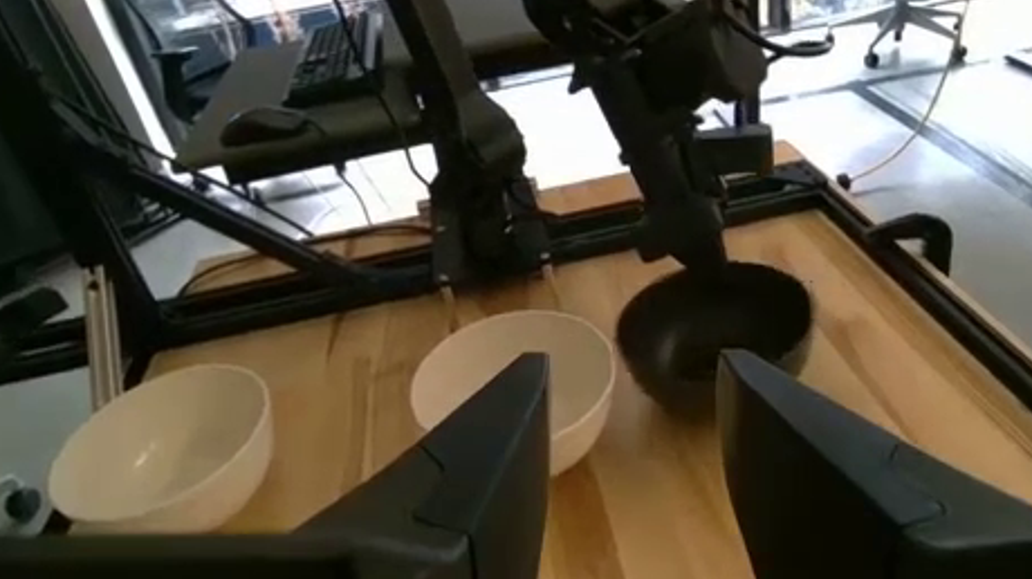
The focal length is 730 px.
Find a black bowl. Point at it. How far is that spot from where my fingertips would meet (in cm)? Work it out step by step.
Where the fingertips would meet: at (643, 381), depth ≈ 10.9 cm
Black bowl: at (696, 315), depth ≈ 61.1 cm
Forward = object depth − fingertip depth = 61.1 − 10.9 = 50.2 cm
Right of the fingertips ≈ 9.3 cm
Down from the fingertips ≈ 3.0 cm
Distance = √(forward² + right² + down²) = √(50.2² + 9.3² + 3.0²) = 51.1 cm
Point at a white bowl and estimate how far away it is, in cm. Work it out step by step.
Location: (158, 470)
Opposite edges: (60, 451), (271, 447)
Size in pixels = √((271 − 60)² + (451 − 447)²) = 211 px
True size ≈ 15.2 cm
Distance = focal length × true size ÷ size in pixels = 730 × 15.2 ÷ 211 = 52.6 cm
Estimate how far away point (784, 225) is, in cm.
79.6
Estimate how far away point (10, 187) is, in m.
2.62
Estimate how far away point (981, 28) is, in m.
3.57
